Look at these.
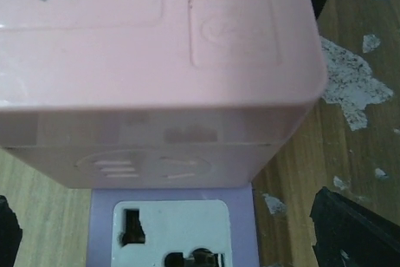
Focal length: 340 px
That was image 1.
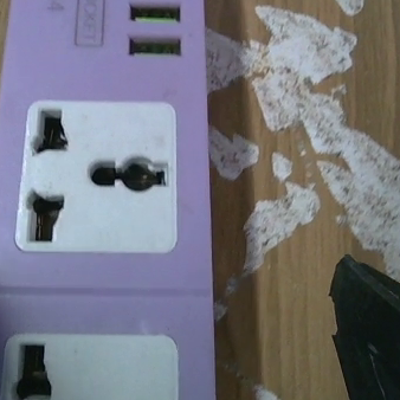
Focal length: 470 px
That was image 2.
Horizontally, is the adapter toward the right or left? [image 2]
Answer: left
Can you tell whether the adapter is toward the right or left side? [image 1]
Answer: left
